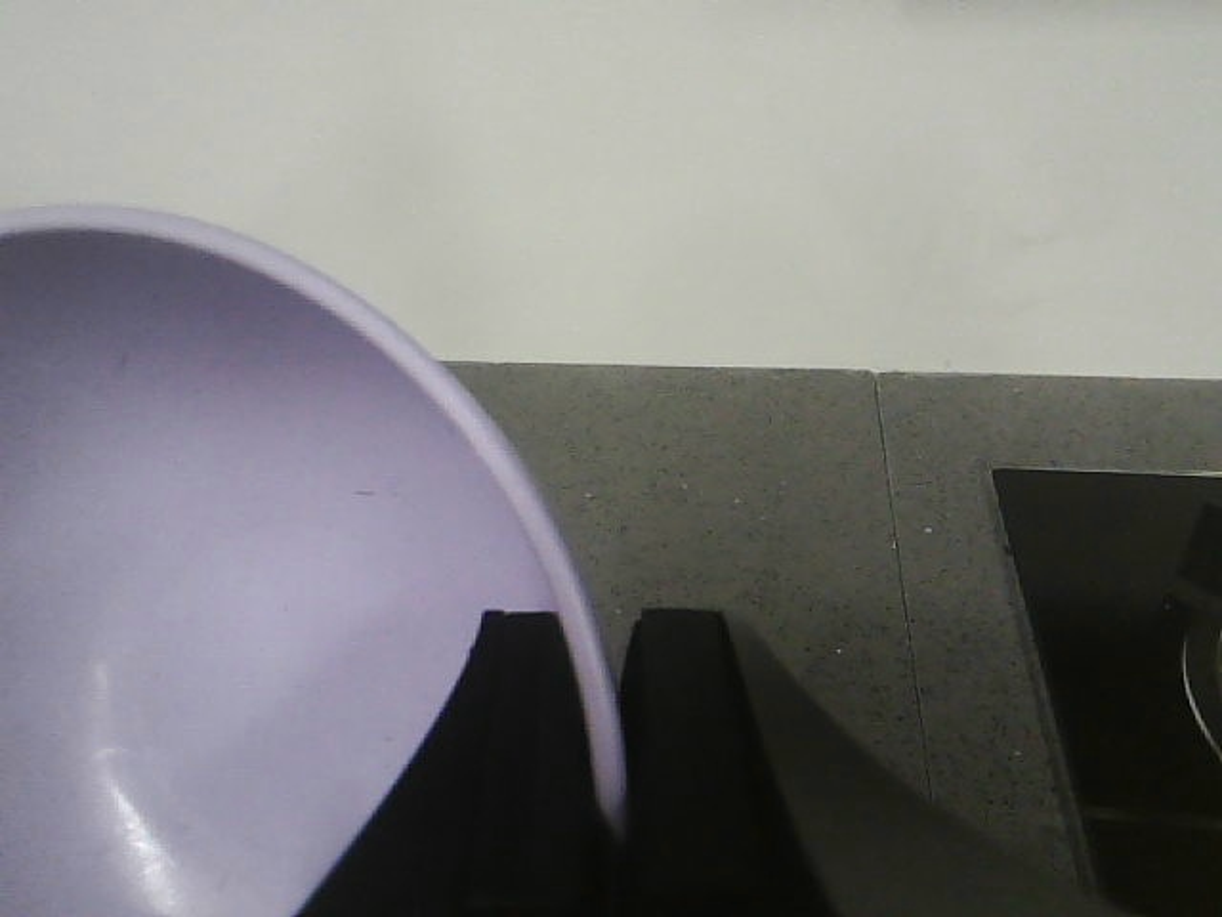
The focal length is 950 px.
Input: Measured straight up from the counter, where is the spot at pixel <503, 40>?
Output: 8.9 in.
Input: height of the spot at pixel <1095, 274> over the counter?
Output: 3.0 in.
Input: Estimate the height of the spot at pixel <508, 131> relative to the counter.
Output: 6.8 in.
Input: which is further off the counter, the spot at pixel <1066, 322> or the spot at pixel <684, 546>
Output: The spot at pixel <1066, 322>.
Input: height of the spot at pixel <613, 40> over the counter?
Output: 8.9 in.
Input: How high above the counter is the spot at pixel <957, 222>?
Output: 4.4 in.
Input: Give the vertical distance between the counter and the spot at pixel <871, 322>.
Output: 1.5 in.
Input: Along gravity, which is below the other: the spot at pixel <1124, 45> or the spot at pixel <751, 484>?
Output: The spot at pixel <751, 484>.
